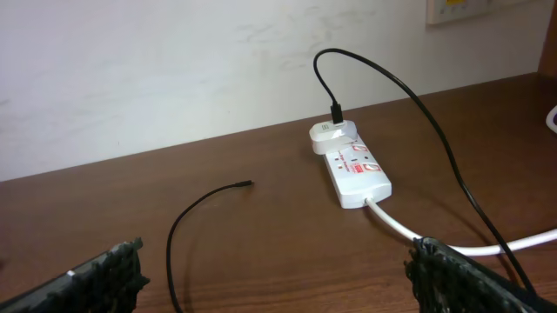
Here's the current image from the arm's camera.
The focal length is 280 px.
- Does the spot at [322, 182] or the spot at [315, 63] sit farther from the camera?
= spot at [315, 63]
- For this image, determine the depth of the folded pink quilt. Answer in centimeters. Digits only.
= not in this picture
